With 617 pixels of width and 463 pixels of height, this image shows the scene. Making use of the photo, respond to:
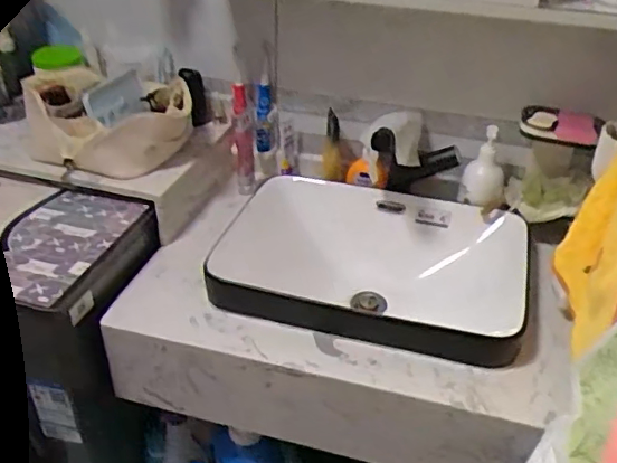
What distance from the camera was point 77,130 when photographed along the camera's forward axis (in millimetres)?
838

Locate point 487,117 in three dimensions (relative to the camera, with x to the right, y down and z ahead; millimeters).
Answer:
(276, -175, 966)

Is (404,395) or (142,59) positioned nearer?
(404,395)

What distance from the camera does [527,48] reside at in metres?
0.846

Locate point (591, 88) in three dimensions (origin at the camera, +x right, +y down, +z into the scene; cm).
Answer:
(40.1, -20.2, 88.8)

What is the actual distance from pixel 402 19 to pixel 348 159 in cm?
26.0

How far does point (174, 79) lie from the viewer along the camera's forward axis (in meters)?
0.924

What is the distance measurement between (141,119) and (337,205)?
0.329 m

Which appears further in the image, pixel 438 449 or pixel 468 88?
pixel 468 88

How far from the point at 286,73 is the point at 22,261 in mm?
457

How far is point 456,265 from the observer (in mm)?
972

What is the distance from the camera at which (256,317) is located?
825mm

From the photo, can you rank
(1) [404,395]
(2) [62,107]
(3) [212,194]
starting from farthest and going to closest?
(3) [212,194], (2) [62,107], (1) [404,395]

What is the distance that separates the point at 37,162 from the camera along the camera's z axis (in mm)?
853

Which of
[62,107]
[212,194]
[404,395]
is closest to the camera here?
[404,395]

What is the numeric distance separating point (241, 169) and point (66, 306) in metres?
0.372

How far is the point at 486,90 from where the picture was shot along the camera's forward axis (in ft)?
3.016

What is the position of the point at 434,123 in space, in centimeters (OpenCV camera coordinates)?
(19.5, -16.7, 97.3)

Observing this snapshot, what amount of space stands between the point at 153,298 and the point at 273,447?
0.288m

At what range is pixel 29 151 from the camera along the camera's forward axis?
851 mm

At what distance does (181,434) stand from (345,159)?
1.643ft

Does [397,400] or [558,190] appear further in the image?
[558,190]

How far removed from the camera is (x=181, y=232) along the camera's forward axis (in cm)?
91.6
